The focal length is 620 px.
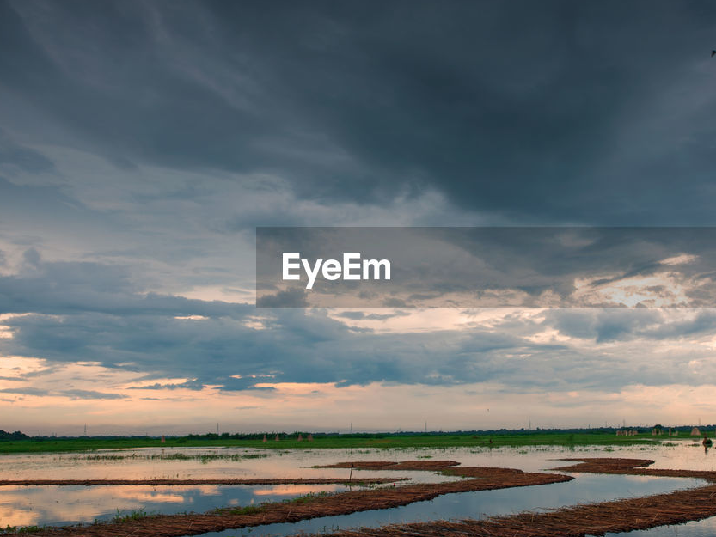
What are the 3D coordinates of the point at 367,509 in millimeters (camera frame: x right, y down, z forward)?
(806, 16545, 42351)

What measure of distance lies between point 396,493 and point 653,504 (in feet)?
64.0

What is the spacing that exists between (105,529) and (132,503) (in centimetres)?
1538

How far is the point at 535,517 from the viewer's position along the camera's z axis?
120 ft

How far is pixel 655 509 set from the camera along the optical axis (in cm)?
3852

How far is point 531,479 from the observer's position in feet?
196

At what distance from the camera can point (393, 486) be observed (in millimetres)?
55625

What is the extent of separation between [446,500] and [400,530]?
16000 mm

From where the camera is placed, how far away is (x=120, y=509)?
46.8m

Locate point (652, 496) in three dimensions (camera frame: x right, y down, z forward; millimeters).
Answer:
(22256, 17214, 44443)

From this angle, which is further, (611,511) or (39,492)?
(39,492)

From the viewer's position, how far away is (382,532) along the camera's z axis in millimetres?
32510

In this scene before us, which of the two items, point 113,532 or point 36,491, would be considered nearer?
point 113,532

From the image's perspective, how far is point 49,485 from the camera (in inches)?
2597

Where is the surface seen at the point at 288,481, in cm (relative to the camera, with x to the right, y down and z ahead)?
(-666, 2132, 6263)

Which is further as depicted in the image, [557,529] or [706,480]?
[706,480]

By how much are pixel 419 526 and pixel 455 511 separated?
8740 mm

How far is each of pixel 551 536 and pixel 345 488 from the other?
91.3 feet

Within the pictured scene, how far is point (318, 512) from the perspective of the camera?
40.4 m

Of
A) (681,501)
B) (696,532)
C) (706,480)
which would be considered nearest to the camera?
(696,532)

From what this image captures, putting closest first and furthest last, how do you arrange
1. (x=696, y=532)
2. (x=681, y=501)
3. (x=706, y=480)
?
(x=696, y=532) < (x=681, y=501) < (x=706, y=480)

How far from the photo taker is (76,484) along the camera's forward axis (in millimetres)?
65084

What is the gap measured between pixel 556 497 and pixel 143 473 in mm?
52553
